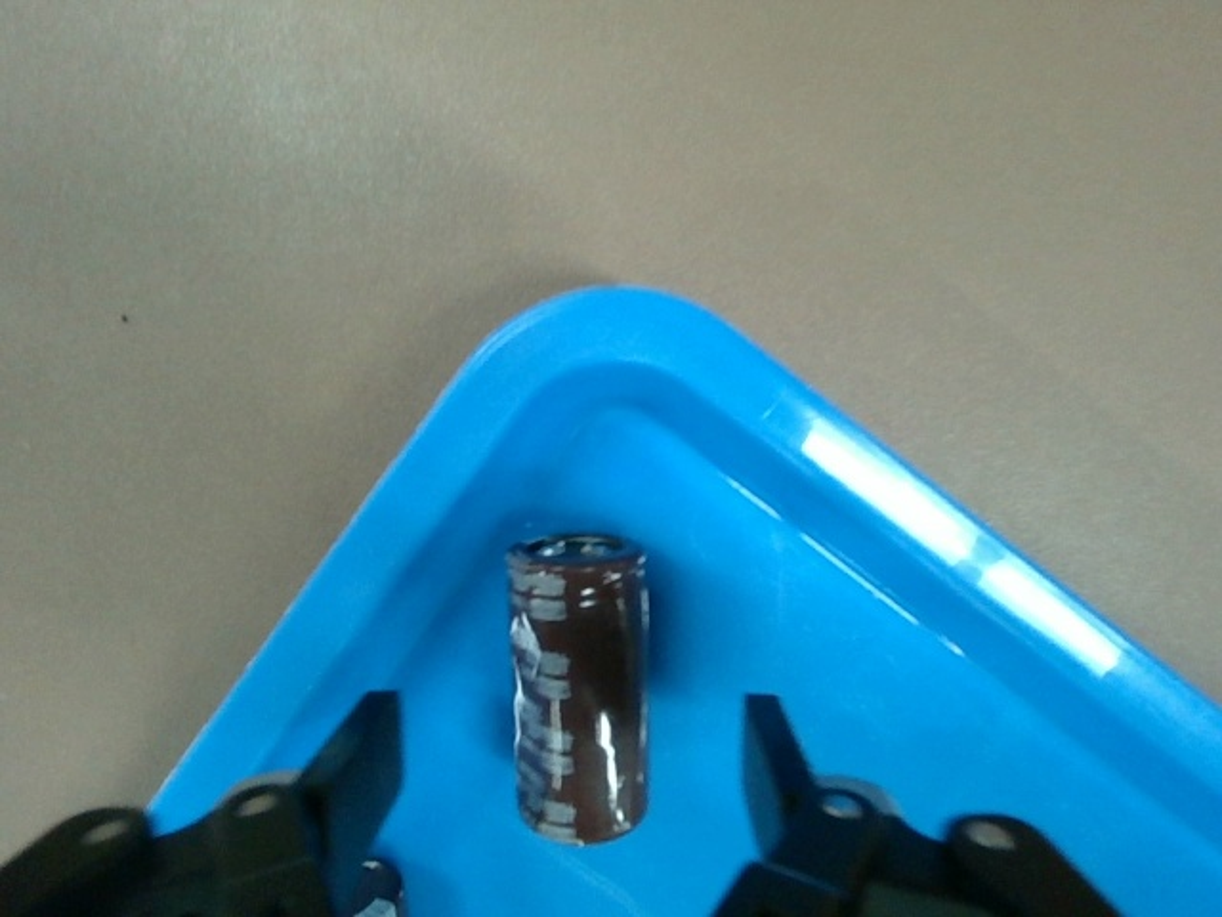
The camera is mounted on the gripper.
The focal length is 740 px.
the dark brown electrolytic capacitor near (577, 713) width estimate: 3cm
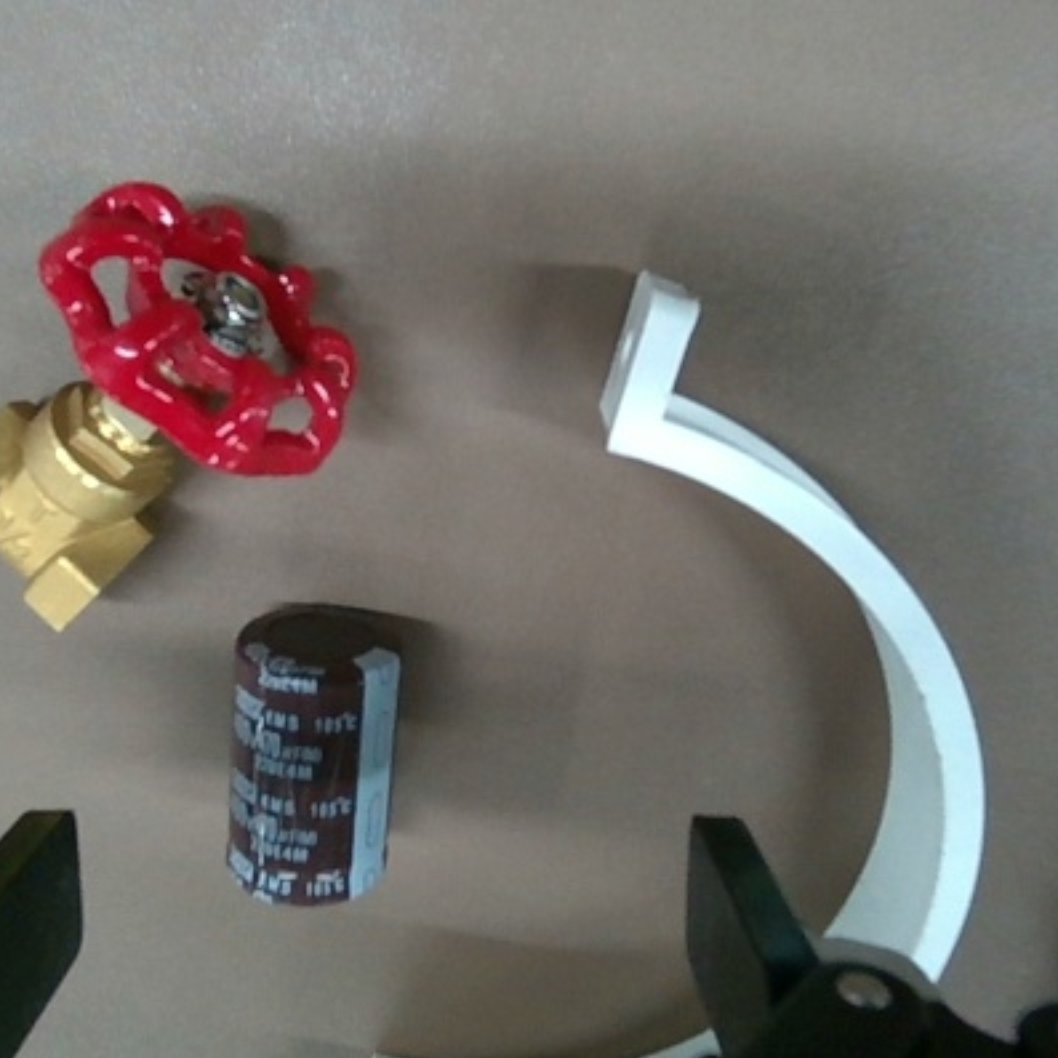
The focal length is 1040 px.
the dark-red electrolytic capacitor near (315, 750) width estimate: 3cm
